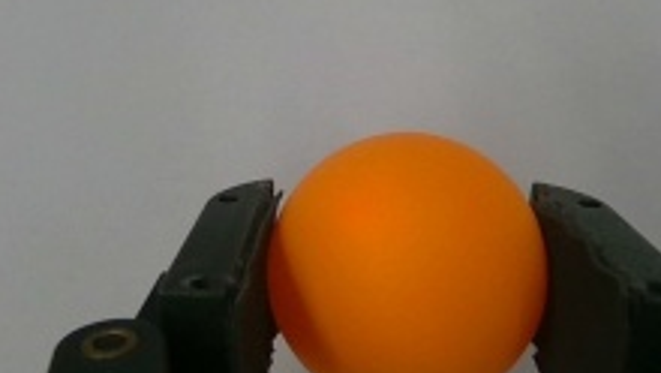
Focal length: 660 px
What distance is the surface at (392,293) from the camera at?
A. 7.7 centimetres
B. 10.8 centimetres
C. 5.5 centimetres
A.
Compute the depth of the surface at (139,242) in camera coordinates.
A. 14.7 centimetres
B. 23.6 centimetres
A.
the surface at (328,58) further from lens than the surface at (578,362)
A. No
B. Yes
B.
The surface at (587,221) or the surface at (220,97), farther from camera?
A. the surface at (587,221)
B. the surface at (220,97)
B.
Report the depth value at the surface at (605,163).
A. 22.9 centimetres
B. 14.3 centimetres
B.
